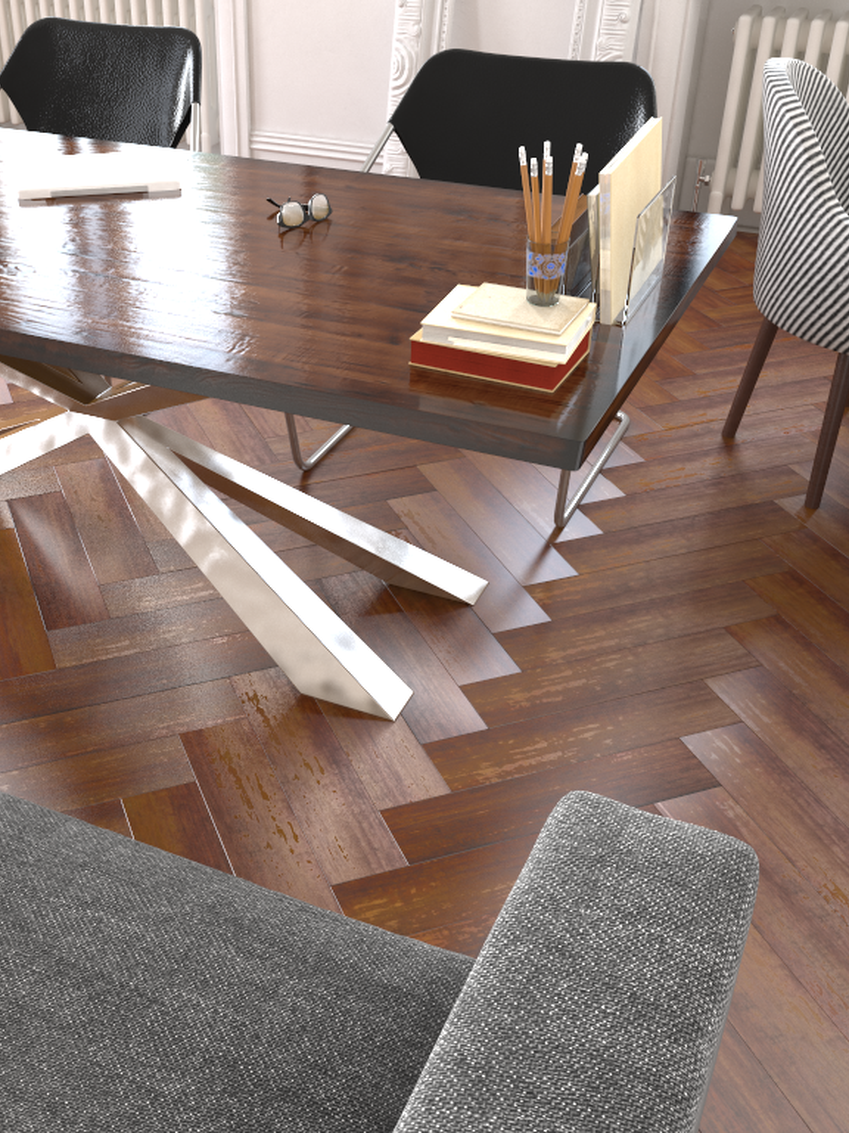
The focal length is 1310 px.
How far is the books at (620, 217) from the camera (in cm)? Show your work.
Opposite edges: (658, 118), (604, 323)
True size ≈ 33.0 cm
Apparent size = √((658 − 604)² + (323 − 118)²) = 212 px
Distance from the camera = focal length × true size / apparent size = 1310 × 33.0 / 212 = 203.9 cm
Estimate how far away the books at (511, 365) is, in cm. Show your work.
Opposite edges: (411, 355), (586, 355)
True size ≈ 25.1 cm
Apparent size = 586 − 411 = 175 px
Distance from the camera = focal length × true size / apparent size = 1310 × 25.1 / 175 = 187.9 cm
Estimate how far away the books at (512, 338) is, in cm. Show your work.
Opposite edges: (427, 314), (583, 336)
True size ≈ 22.3 cm
Apparent size = √((583 − 427)² + (336 − 314)²) = 158 px
Distance from the camera = focal length × true size / apparent size = 1310 × 22.3 / 158 = 184.9 cm
